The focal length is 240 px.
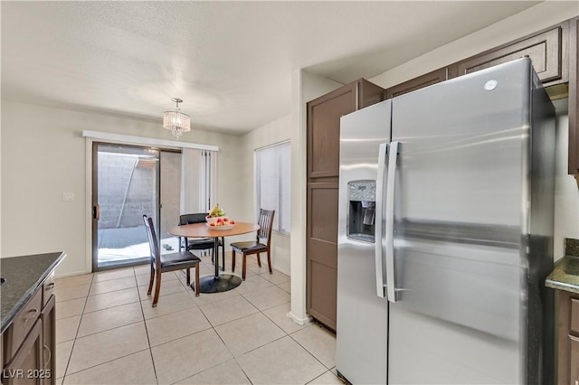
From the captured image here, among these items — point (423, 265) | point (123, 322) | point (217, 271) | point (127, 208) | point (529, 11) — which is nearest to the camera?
point (423, 265)

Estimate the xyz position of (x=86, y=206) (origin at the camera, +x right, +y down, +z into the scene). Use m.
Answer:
(-3.09, 0.21, 3.70)

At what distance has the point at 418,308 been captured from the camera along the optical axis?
122 cm

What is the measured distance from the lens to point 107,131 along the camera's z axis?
3811mm

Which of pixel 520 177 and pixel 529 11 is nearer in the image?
pixel 520 177

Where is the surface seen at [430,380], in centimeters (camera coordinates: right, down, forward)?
(68, 91, 118)

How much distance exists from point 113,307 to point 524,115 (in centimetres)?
367

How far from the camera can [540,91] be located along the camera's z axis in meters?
1.06

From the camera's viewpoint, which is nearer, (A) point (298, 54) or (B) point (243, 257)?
(A) point (298, 54)

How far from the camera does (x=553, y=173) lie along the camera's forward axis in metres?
1.40

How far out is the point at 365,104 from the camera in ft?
6.41

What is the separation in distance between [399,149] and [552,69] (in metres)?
0.90

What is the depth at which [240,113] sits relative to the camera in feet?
12.3

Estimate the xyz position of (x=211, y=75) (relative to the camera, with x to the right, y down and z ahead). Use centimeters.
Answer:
(-81, -121, 251)

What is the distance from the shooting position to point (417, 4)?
5.07 ft

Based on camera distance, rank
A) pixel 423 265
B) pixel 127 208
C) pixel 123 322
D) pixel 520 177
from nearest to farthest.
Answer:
pixel 520 177 → pixel 423 265 → pixel 123 322 → pixel 127 208

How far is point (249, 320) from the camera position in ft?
7.99

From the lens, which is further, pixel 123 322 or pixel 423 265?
pixel 123 322

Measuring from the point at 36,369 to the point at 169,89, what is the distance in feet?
8.70

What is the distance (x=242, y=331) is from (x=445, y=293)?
1806 millimetres

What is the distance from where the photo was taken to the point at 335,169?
212cm

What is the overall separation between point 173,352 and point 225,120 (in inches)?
131

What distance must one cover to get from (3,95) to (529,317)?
5.24m
